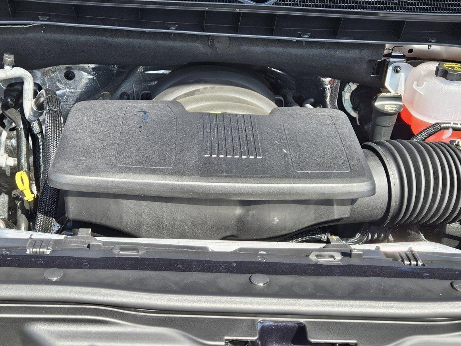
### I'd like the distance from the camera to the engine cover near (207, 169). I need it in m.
1.163 meters.

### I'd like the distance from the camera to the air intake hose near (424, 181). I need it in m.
1.307 meters.

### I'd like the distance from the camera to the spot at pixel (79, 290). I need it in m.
0.977 meters.

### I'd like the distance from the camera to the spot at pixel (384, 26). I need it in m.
1.479 meters.

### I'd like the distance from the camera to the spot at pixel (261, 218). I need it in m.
1.214 meters.

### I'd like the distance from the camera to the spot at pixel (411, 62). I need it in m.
1.535 meters.

